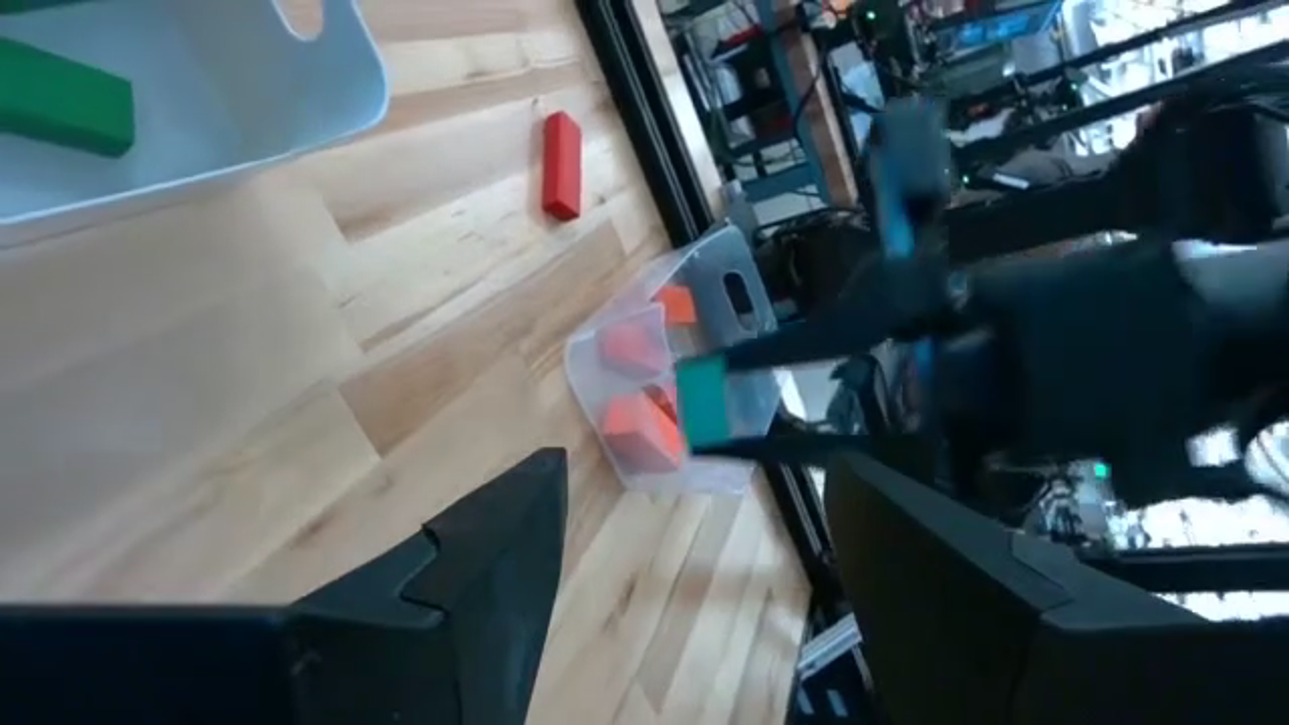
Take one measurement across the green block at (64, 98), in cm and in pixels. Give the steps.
True span: about 2.6 cm
Edges: (54, 144), (73, 63)
Span in pixels = sqrt((73 - 54)^2 + (144 - 63)^2) = 83 px
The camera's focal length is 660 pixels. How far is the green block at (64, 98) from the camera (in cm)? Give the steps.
Distance = focal length * true span / span in pixels = 660 * 2.6 / 83 = 20.7 cm
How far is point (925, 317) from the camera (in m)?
0.23
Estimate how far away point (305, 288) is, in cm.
28.1
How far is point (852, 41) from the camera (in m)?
1.52
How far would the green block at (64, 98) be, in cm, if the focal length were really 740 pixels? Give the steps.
Distance = focal length * true span / span in pixels = 740 * 2.6 / 83 = 23.2 cm
